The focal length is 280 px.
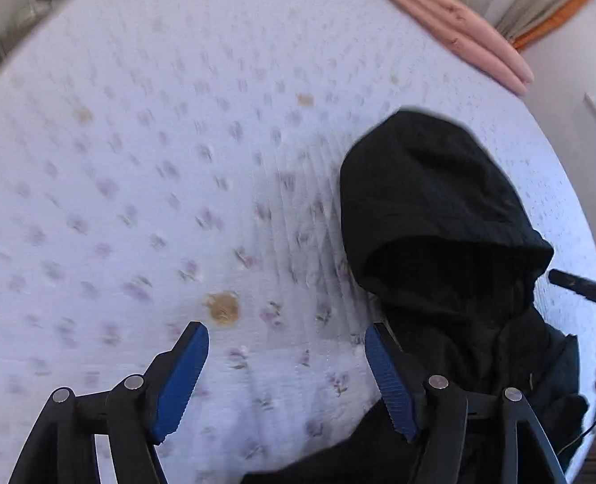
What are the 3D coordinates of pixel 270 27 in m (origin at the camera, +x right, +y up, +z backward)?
(-0.041, 0.350, -0.347)

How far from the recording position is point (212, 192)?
0.207 metres

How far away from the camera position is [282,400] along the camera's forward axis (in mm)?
165

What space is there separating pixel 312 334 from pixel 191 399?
3.77 inches

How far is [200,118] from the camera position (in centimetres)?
23.2

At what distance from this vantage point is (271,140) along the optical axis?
245mm

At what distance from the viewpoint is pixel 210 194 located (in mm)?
206

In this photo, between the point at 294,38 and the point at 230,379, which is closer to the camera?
the point at 230,379

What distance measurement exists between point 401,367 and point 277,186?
0.179m

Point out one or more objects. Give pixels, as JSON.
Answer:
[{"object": "folded pink blanket", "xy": [459, 29]}]

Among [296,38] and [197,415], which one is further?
[296,38]

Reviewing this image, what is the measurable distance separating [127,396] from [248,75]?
325 mm

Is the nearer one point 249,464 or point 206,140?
point 249,464

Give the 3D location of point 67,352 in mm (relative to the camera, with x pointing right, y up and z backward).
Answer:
(-159, -75, -129)

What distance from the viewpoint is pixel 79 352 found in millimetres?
132

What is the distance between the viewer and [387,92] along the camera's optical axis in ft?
1.146

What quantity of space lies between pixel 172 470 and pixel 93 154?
261mm

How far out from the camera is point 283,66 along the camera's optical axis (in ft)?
0.992
